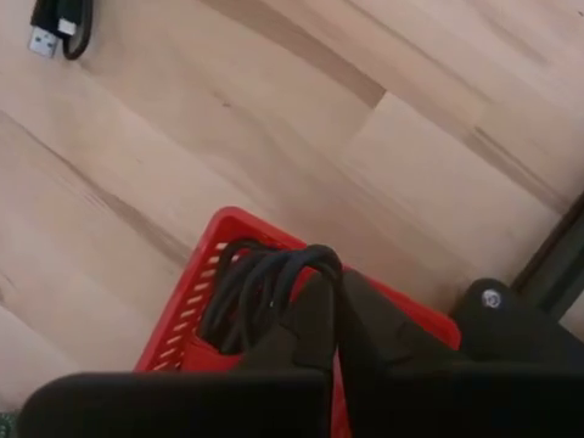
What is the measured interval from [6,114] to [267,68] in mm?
156

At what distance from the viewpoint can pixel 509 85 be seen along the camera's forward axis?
21.1cm

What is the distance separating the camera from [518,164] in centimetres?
21.1

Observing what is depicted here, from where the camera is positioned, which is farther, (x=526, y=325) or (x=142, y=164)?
(x=142, y=164)

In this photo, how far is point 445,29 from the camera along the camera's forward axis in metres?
0.213

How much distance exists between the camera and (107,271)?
8.99 inches

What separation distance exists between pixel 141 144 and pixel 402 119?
0.147 metres

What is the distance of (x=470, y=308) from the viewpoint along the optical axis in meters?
0.188

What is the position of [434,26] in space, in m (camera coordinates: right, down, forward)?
(0.078, -0.105, 0.214)

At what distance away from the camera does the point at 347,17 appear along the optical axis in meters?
0.217

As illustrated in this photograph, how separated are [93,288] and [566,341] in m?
0.252

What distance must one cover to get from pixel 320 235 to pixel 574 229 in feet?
0.419

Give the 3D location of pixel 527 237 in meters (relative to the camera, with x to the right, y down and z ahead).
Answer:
(0.127, 0.010, 0.211)

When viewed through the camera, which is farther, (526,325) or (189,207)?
(189,207)

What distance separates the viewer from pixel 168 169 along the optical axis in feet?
0.738

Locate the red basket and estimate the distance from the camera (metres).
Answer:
(200, 263), 0.166 metres

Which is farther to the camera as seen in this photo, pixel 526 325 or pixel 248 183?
pixel 248 183

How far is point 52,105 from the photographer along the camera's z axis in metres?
0.230

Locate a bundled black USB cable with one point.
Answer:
(260, 286)
